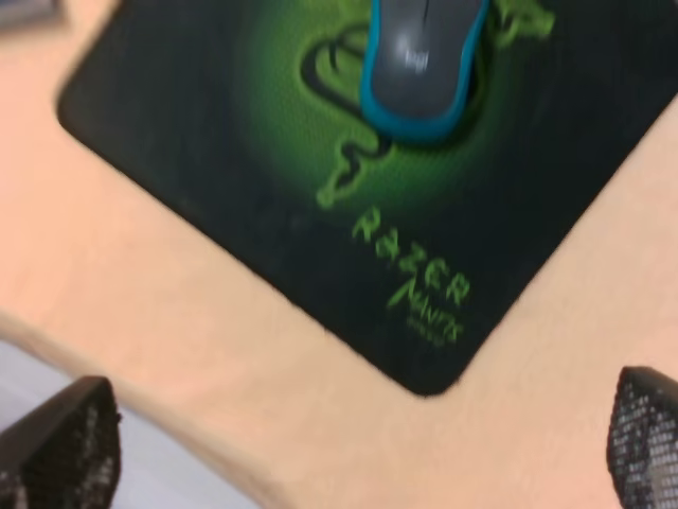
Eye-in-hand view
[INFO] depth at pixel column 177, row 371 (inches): 14.3
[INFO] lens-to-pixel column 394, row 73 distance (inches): 12.3
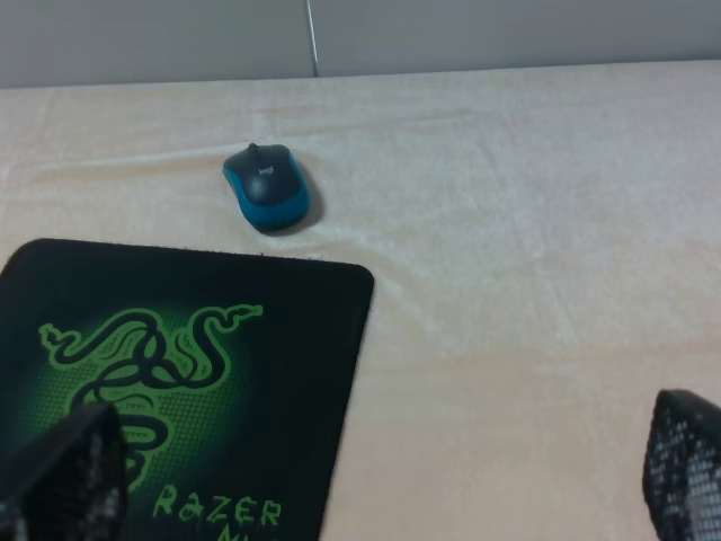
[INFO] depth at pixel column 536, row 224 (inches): 20.3
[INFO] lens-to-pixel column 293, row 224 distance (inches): 20.8
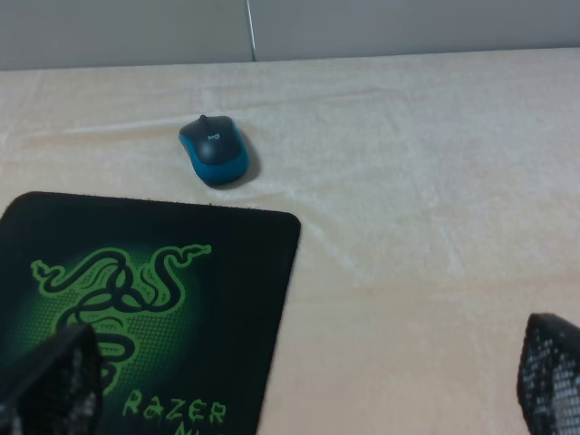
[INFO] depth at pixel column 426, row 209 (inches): 19.3
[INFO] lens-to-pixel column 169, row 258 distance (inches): 18.3
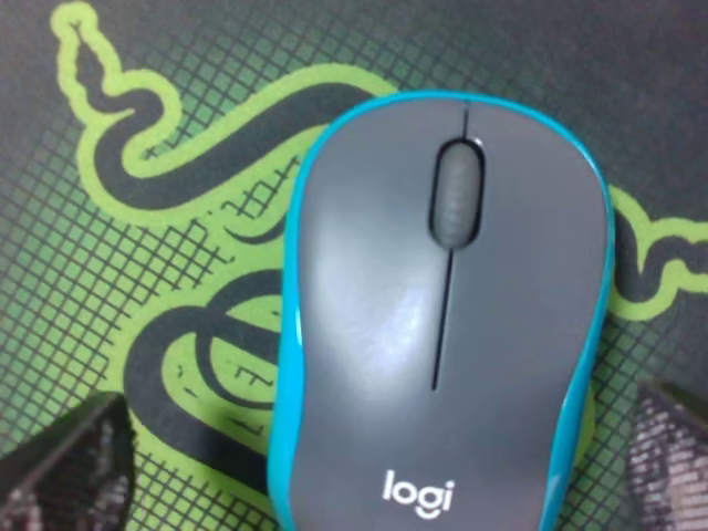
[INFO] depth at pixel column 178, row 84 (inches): 5.4
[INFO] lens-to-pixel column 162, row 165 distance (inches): 5.5
